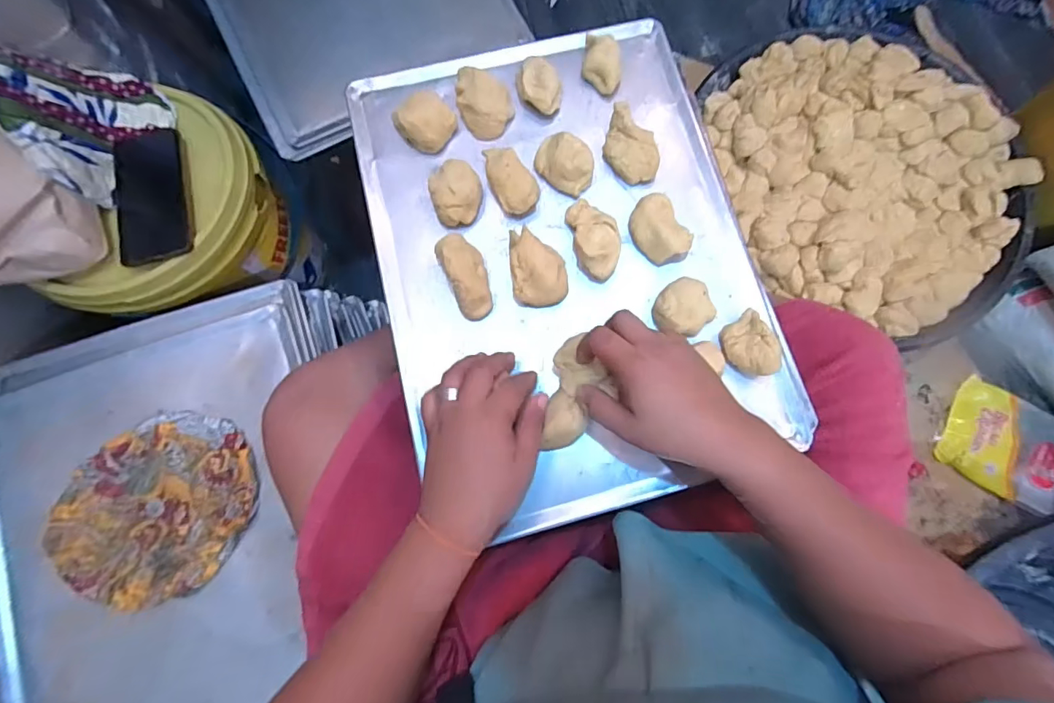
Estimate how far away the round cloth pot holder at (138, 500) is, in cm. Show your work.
Endpoints: (49, 512), (256, 512)
True size ≈ 21.6 cm
Size in pixels = 256 - 49 = 207 px
Focal length ≈ 490 px
Depth = focal length × true size / size in pixels = 490 × 21.6 / 207 = 51.1 cm
